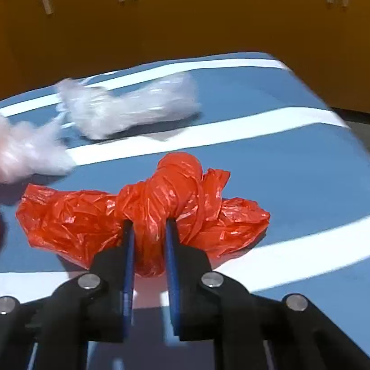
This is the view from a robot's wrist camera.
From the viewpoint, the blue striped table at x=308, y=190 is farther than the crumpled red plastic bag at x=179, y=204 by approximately 7 centimetres.
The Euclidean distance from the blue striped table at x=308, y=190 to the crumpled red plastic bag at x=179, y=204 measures 12 centimetres.
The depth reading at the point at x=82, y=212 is 13 centimetres.
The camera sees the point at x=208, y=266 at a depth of 9 centimetres.
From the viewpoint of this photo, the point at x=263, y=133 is 24 centimetres away.
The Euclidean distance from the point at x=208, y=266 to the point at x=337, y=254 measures 11 centimetres.
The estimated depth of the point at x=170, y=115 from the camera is 24 centimetres.
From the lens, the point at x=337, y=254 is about 16 centimetres away.
